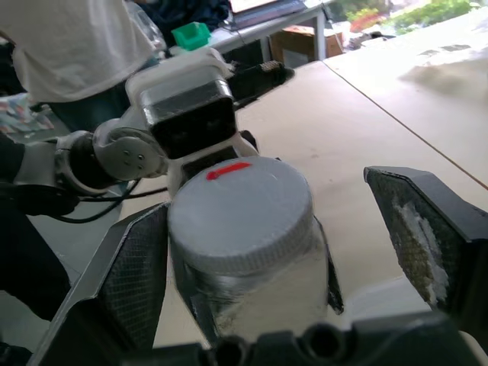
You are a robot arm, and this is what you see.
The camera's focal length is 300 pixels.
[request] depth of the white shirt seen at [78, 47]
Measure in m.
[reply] The depth is 0.927 metres.
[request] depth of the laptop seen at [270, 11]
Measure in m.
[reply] The depth is 1.341 metres.
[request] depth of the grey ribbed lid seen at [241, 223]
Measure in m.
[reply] The depth is 0.087 metres.
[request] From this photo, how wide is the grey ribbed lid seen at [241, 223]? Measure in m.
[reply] Approximately 0.044 metres.
